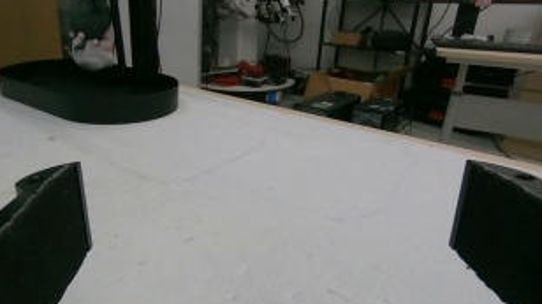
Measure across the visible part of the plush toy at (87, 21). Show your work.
Actual size ≈ 5.6 cm
Endpoints: (68, 22), (109, 21)
Size in the image = sqrt((109 - 68)^2 + (22 - 21)^2) = 41 px
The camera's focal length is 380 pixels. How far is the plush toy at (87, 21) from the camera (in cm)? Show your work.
Depth = focal length * actual size / size in the image = 380 * 5.6 / 41 = 51.9 cm
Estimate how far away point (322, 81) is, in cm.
262.8
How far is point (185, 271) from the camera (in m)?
0.203
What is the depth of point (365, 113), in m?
1.677
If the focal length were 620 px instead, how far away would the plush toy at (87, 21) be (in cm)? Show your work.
Depth = focal length * actual size / size in the image = 620 * 5.6 / 41 = 84.7 cm
